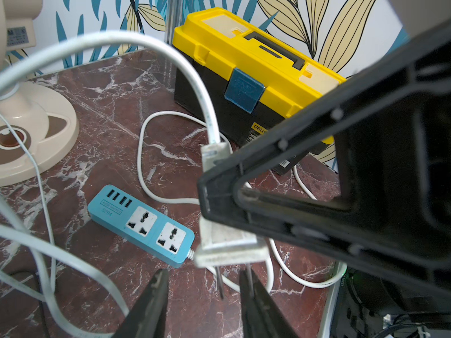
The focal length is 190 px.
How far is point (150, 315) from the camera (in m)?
0.07
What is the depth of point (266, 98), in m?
0.34
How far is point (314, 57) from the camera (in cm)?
45.7
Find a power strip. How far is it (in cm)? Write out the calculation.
Location: (117, 211)
Edge pixels: (94, 197), (188, 251)
Size in the image = √((188 − 94)² + (251 − 197)²) = 108 px
Physical size ≈ 15.8 cm
Distance = focal length × physical size / size in the image = 190 × 15.8 / 108 = 27.8 cm
